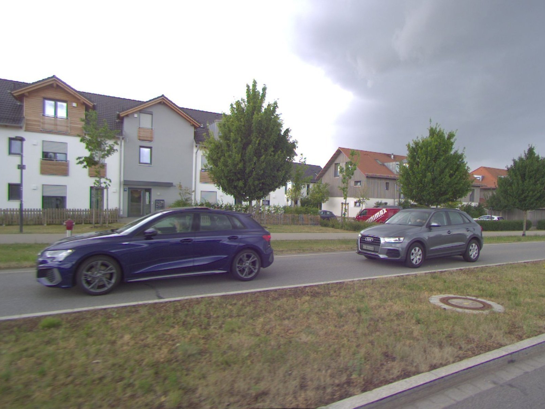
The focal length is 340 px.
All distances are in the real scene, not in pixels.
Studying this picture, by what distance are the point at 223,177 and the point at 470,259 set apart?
9.53m

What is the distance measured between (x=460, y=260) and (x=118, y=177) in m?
23.9

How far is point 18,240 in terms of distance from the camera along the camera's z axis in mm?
12977

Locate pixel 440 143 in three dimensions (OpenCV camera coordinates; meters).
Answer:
(10.16, -3.55, 19.80)

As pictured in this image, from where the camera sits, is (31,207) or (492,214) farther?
(492,214)

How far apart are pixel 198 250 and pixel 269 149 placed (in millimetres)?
8195

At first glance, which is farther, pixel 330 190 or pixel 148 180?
pixel 330 190

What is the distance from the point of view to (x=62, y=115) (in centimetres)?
2449

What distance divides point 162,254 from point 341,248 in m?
7.18

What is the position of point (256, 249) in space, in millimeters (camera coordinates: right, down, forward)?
(-323, 893, 6999)

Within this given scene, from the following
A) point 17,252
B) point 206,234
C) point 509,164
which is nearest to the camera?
point 206,234

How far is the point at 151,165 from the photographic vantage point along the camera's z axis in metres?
26.9

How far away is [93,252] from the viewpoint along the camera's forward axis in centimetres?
549

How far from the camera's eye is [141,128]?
2644cm

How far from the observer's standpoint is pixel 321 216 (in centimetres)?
2952

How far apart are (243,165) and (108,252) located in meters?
8.54

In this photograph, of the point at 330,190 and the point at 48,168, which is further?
the point at 330,190

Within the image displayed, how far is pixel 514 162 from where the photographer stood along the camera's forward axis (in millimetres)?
25994

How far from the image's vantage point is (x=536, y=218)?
126 feet

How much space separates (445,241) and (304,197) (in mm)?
50581

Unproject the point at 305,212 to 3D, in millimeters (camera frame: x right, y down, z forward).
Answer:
(2819, 622, 28784)

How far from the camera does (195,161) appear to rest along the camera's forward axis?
2844 cm

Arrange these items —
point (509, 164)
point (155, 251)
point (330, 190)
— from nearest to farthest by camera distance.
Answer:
point (155, 251)
point (509, 164)
point (330, 190)
